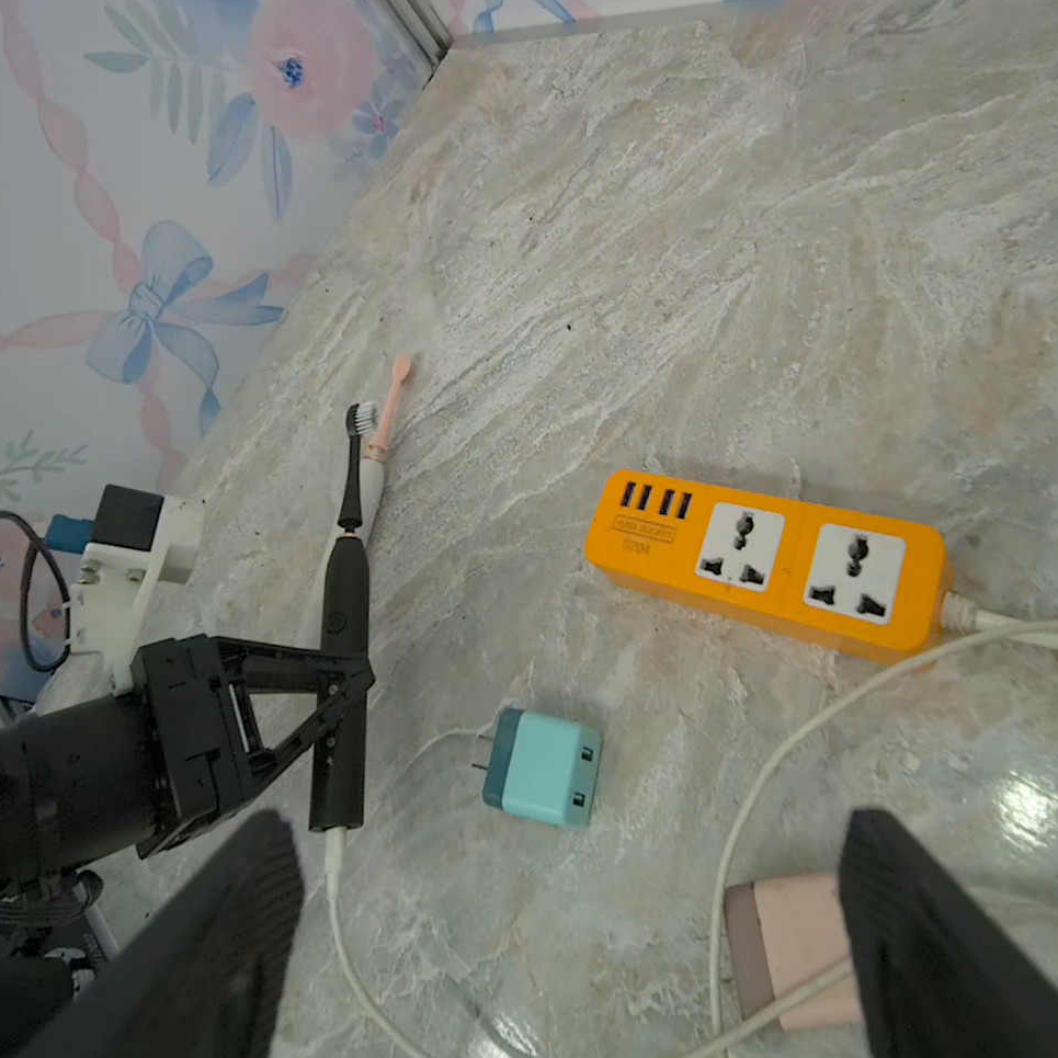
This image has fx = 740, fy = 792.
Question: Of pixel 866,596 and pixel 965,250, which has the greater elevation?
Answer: pixel 866,596

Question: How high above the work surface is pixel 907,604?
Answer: around 3.1 centimeters

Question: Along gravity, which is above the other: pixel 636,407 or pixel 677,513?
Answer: pixel 677,513

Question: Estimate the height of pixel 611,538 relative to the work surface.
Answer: around 3.1 centimeters

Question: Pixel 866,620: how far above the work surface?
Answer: around 3.0 centimeters

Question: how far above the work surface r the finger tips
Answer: around 23.5 centimeters

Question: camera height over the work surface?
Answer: around 33.0 centimeters

